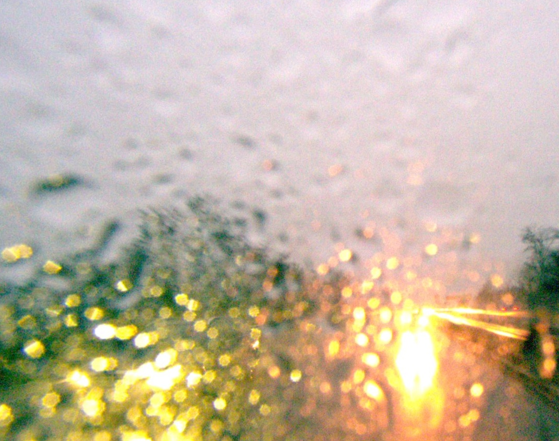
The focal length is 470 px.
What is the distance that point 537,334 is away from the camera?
11539 mm

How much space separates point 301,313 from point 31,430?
44986 millimetres

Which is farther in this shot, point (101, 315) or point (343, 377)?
point (101, 315)

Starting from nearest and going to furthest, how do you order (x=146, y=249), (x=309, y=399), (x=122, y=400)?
(x=122, y=400) < (x=309, y=399) < (x=146, y=249)

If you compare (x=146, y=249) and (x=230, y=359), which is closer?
(x=230, y=359)

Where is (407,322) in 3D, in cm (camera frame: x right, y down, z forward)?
(896, 704, 3163)

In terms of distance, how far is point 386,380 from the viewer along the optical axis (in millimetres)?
10008

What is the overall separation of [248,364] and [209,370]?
2157 mm

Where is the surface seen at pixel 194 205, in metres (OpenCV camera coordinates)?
(-4.91, -0.74, 32.89)

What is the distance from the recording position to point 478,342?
1700 centimetres

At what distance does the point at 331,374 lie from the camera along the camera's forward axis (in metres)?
11.3

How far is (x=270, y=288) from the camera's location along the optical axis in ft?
139

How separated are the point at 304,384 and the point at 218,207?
24.2 meters

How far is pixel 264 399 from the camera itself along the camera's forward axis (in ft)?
29.1

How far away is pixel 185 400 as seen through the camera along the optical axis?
24.7 ft

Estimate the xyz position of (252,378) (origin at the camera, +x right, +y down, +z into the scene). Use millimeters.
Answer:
(-566, 3504, 10505)

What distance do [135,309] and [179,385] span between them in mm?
23689

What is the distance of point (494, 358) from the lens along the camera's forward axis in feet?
39.6

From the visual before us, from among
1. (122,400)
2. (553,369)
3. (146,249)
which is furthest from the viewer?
(146,249)

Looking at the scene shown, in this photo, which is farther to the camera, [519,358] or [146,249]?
[146,249]

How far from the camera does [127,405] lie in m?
7.32

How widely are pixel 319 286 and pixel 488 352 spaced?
151ft

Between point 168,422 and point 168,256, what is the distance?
3089cm
